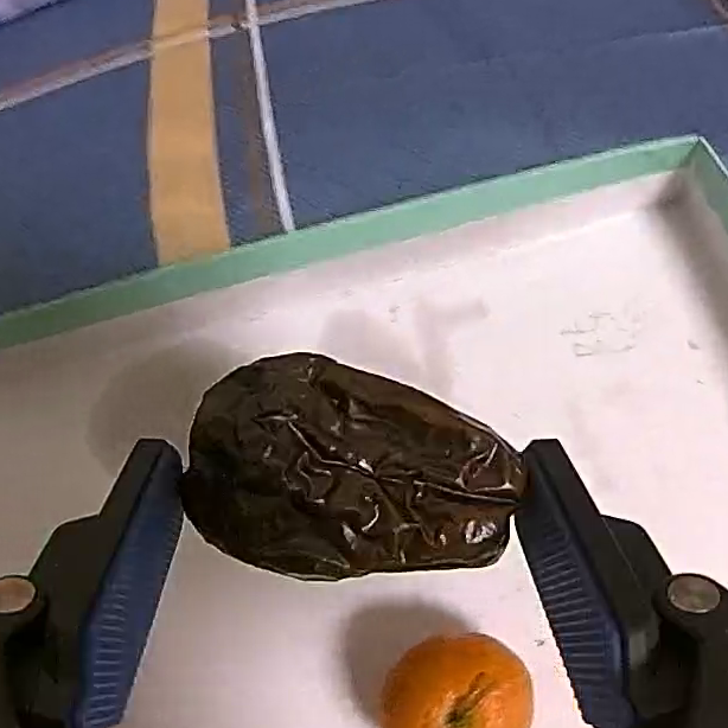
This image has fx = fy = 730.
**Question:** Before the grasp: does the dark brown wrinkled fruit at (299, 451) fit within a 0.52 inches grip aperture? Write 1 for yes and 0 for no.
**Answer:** 0

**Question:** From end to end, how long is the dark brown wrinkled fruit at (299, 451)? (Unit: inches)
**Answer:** 1.9 inches.

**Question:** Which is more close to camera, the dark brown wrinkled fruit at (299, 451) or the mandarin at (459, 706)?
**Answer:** The dark brown wrinkled fruit.

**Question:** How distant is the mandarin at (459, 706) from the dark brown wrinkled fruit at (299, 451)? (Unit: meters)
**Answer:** 0.082 meters.

